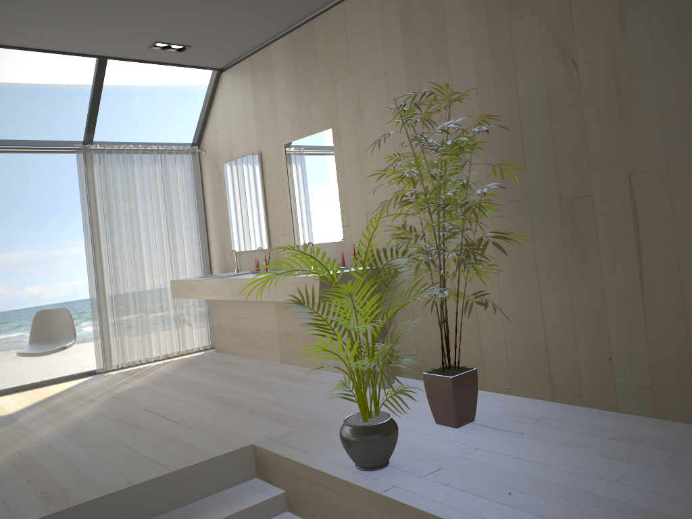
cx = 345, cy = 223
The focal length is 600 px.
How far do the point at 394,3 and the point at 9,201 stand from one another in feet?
43.2

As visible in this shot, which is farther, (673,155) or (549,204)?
(549,204)

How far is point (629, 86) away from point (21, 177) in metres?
14.7

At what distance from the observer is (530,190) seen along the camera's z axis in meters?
3.27

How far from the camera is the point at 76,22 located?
4.32 meters

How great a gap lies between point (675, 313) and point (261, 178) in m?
3.55

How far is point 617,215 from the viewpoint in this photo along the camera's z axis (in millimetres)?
2911

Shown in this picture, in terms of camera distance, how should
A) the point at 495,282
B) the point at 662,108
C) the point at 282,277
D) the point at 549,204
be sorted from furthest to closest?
the point at 282,277
the point at 495,282
the point at 549,204
the point at 662,108

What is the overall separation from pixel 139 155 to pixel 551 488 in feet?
15.7

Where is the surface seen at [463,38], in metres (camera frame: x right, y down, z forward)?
(0.70, -1.10, 3.55)

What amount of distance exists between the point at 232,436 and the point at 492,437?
1.38m

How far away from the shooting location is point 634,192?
9.32 feet

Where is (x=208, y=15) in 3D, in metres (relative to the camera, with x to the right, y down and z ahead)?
(-1.02, -1.55, 4.45)

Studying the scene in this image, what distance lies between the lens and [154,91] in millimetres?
15756

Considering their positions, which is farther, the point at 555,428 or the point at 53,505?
the point at 555,428

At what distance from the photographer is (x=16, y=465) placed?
10.3 feet

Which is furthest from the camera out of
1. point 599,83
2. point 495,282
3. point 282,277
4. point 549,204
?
point 282,277

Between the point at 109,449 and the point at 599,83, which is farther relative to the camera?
the point at 109,449

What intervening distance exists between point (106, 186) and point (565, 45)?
4225mm

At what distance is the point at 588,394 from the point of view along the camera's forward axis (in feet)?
10.1

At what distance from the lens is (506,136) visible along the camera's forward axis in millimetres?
3366

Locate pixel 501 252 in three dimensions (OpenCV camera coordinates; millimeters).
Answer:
(893, 166, 3446)

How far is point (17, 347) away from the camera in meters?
14.0
